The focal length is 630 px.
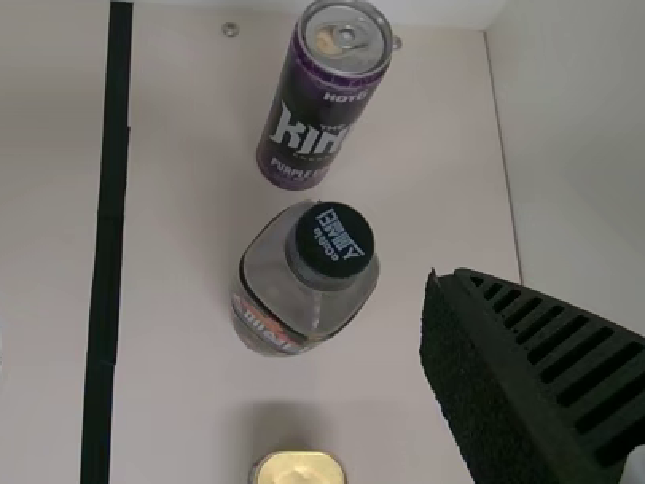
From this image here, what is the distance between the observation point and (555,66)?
1.551 feet

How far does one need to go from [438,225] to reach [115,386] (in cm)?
26.8

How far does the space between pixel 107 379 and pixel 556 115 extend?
0.37 meters

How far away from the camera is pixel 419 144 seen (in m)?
0.52

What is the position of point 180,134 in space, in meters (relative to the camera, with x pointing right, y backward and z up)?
(-0.108, -0.469, 0.082)

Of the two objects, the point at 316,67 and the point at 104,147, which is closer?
the point at 316,67

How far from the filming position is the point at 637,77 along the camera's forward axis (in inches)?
15.60

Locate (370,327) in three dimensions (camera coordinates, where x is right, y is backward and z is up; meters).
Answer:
(0.033, -0.457, -0.062)

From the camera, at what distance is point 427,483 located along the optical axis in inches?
17.00

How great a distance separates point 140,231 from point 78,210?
47 mm

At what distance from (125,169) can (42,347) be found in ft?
0.46

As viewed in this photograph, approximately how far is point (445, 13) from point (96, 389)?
0.41 m

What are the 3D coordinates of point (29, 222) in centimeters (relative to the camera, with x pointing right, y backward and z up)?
(-20.5, -42.0, 1.4)

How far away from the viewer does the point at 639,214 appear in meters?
0.39

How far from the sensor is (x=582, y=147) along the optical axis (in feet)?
1.46

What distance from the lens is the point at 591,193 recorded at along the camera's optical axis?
43.4 centimetres

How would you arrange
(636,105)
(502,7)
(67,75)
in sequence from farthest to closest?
(502,7) → (67,75) → (636,105)

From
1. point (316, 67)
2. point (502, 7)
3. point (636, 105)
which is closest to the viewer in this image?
point (316, 67)

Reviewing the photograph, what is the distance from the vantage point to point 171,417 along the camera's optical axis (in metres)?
0.40

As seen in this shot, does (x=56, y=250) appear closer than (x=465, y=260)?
Yes

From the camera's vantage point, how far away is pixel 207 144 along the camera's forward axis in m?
0.47

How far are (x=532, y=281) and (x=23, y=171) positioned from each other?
1.267 ft

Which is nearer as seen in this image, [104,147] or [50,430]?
[50,430]
